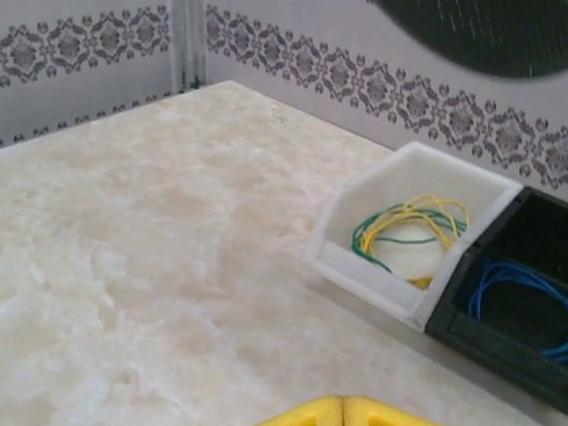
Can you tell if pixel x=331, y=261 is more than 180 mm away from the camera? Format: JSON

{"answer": true}

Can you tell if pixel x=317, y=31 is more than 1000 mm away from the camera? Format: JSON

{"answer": false}

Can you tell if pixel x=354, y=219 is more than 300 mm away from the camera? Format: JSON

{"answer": true}

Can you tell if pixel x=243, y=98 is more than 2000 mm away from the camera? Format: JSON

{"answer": false}

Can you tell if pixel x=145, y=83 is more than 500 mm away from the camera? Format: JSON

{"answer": true}

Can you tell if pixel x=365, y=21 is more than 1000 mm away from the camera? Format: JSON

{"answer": false}

